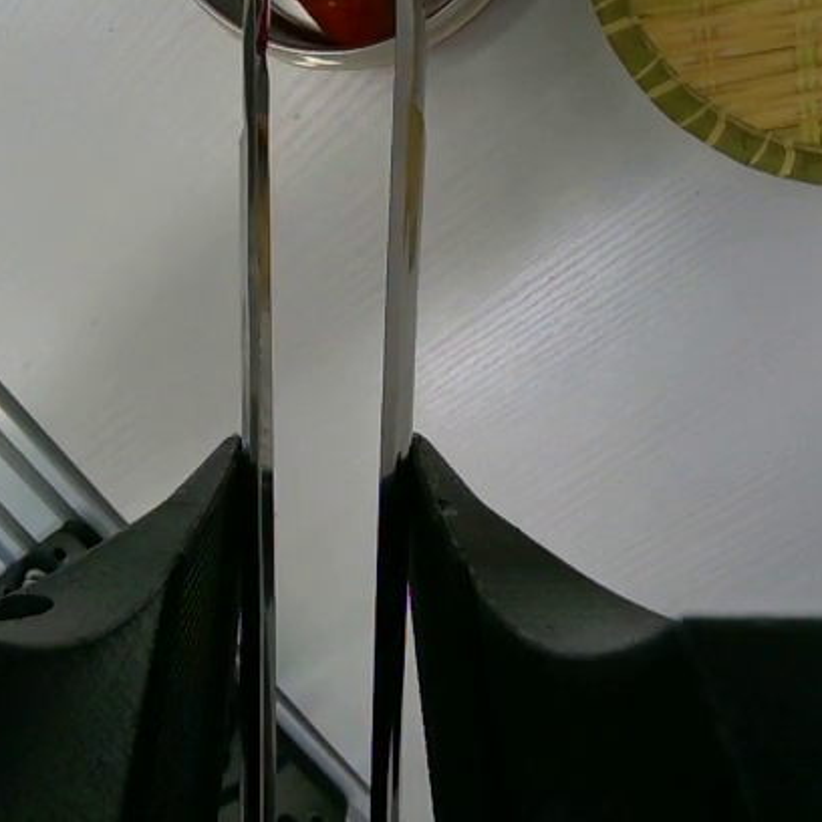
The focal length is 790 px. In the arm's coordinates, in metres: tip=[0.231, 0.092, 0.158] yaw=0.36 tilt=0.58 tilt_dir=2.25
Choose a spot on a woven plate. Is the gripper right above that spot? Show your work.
Woven plate: at (794, 1)
Spot straight below the gripper: (410, 273)
Gap right in the picture ≈ 0.109 m
Gap up in the picture ≈ 0.090 m
Picture right, in the arm's axes = (cos(yaw), sin(yaw)) = (cos(0.36), sin(0.36)) = (0.936, 0.352)
Picture up, in the arm's axes = (-sin(yaw), cos(yaw)) = (-0.352, 0.936)
Move = gap right · picture right + gap up · picture up = 0.109 · (0.936, 0.352) + 0.090 · (-0.352, 0.936) = (0.070, 0.123) m
Goal = tip + move = (0.231, 0.092) + (0.070, 0.123) = (0.301, 0.215) m
Length of the move = √(0.070² + 0.123²) = 0.142 m
Lined up (within 0.02 m)? 0.142 ≥ 0.02, so no
